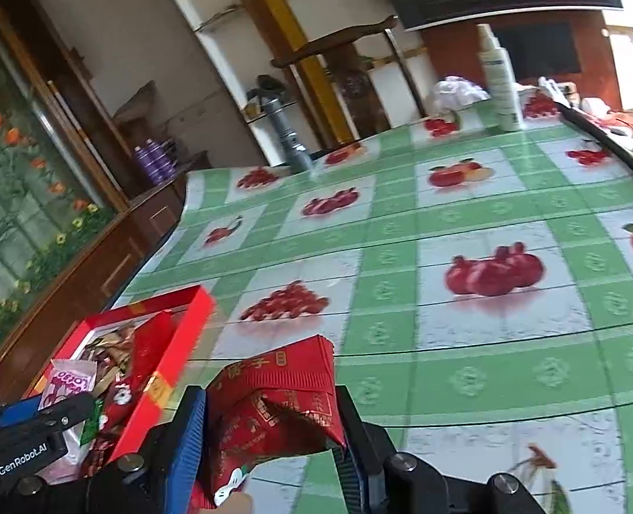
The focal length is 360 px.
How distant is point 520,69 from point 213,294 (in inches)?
67.51

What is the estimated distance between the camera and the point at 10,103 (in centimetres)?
97.0

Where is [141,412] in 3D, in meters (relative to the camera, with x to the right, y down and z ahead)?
(-0.145, 0.129, 0.251)

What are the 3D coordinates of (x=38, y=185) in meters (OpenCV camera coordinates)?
(-1.104, -0.340, 1.106)

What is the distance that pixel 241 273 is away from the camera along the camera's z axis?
436 mm

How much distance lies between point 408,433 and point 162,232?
158.5cm

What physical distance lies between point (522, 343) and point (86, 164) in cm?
164.1

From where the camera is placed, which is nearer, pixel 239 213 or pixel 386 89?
pixel 239 213

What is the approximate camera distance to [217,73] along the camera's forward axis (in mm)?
1382

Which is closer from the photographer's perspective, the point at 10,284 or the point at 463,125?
the point at 463,125

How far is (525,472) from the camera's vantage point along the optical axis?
13.9 centimetres

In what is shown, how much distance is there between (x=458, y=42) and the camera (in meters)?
1.311

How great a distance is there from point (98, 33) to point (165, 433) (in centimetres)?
225.2

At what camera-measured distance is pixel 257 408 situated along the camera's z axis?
9.0 centimetres

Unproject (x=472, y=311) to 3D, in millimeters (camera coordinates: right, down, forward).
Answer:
(119, 37, 250)

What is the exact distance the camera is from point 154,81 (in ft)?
5.318

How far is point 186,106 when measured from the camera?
1.694m

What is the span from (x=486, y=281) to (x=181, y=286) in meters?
0.396

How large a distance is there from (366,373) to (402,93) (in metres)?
1.570

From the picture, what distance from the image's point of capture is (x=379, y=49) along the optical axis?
1427mm

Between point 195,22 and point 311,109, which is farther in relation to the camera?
point 195,22

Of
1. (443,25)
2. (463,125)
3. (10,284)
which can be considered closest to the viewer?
(463,125)

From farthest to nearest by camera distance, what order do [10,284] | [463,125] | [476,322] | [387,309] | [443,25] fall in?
[443,25] > [10,284] > [463,125] > [387,309] > [476,322]
